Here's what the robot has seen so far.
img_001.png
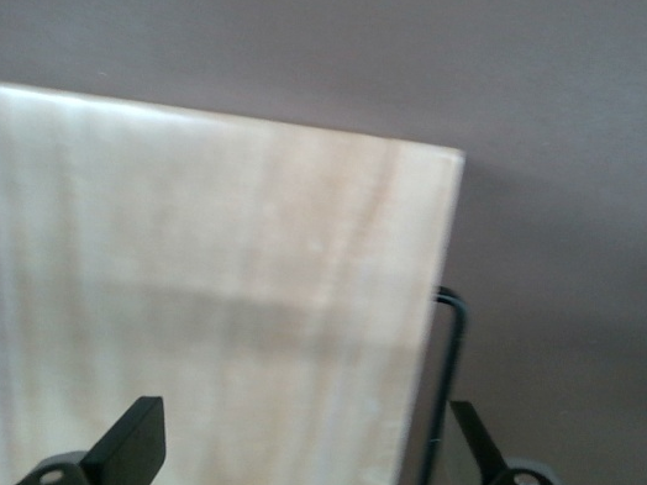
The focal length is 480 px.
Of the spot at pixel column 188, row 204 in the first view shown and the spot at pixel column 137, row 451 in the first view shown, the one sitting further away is the spot at pixel column 188, row 204 in the first view shown.
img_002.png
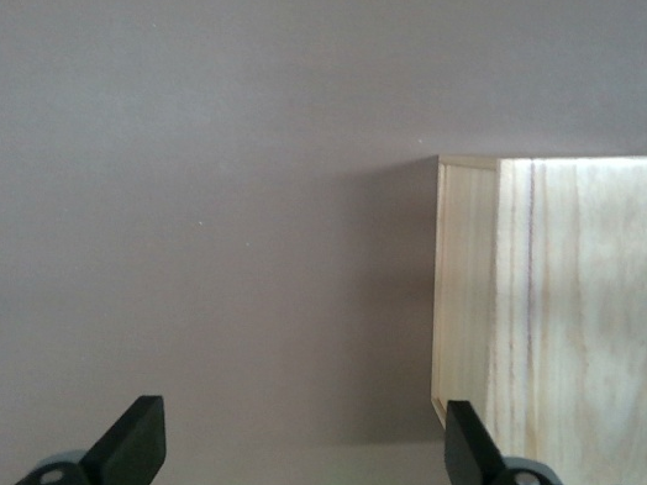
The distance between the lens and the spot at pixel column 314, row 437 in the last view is 68.2 cm.
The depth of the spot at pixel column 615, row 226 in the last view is 41.8 cm.
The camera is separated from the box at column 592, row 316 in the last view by 43.5 cm.
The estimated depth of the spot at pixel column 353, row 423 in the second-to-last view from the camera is 25.4 cm.
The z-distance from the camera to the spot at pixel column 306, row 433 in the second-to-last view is 25.8 cm.
